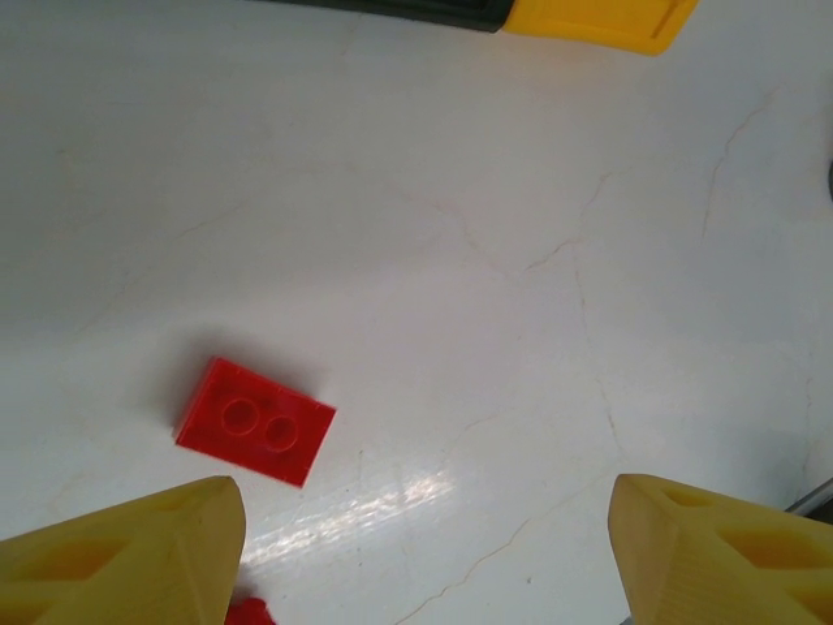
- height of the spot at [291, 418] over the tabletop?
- Its height is 2.1 centimeters.
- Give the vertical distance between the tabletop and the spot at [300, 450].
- Its height is 2.2 centimeters.
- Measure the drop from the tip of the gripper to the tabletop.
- The tips are 12.6 centimeters up.
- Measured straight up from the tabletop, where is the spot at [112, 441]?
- Its height is 0.0 centimeters.
